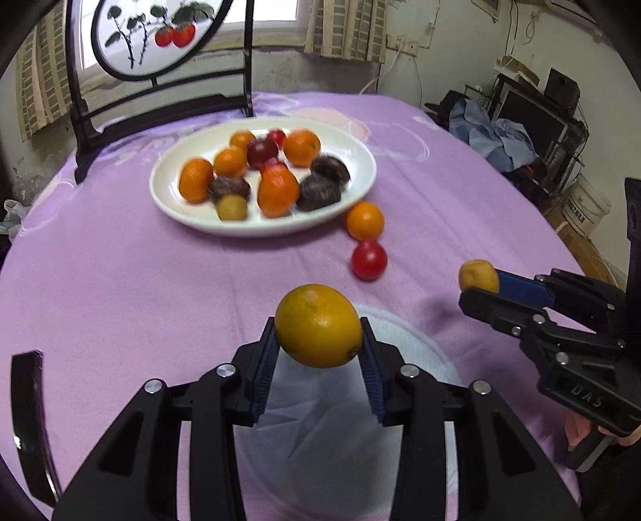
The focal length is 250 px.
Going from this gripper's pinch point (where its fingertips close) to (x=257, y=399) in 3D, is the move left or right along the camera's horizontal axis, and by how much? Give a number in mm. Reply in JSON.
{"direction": "left", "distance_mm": 20}

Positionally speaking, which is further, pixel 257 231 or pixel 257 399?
pixel 257 231

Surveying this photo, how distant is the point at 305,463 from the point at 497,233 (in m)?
0.322

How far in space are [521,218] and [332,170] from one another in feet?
1.057

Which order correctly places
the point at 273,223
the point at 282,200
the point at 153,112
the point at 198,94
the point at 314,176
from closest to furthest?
1. the point at 273,223
2. the point at 282,200
3. the point at 314,176
4. the point at 153,112
5. the point at 198,94

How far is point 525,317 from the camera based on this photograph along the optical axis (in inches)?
3.59

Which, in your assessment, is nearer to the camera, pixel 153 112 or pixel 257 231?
pixel 257 231

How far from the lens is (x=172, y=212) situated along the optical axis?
17.6cm

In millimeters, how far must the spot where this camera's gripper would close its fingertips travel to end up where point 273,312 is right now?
52

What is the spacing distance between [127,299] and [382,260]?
0.696ft

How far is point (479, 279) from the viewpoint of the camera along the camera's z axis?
11.8cm

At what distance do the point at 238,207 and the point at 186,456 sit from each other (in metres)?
0.190

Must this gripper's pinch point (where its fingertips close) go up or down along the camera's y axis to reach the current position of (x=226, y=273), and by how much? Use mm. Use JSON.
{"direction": "up", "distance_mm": 28}

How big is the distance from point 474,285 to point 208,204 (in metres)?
0.238

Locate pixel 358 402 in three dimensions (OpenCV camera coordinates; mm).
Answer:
(26, 88, 138)

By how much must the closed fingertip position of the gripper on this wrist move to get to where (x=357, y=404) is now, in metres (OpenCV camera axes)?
(0.026, 0.054, 0.007)

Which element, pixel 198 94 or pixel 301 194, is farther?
pixel 198 94

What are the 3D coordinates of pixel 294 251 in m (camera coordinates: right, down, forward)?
(-0.019, -0.011, 0.209)

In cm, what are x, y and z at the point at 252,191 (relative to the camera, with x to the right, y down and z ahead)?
(-6.8, -7.7, 24.8)

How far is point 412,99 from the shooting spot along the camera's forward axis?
3.419 ft

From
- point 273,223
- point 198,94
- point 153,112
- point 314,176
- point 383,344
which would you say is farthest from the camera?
point 198,94

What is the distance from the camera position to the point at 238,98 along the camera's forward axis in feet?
1.171

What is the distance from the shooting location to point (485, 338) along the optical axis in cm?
17.0

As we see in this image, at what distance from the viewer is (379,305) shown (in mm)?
184

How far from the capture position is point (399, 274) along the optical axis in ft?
0.676

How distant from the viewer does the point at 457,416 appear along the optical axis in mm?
62

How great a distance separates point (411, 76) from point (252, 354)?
55.50 inches
